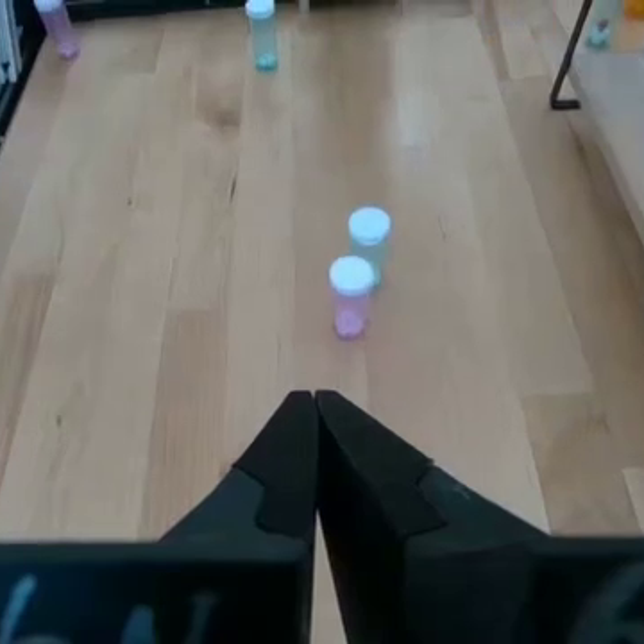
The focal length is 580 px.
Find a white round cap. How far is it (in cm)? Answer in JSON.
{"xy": [351, 271], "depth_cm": 35.4}
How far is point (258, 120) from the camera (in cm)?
53.7
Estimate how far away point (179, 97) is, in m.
0.571
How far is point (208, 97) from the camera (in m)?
0.566
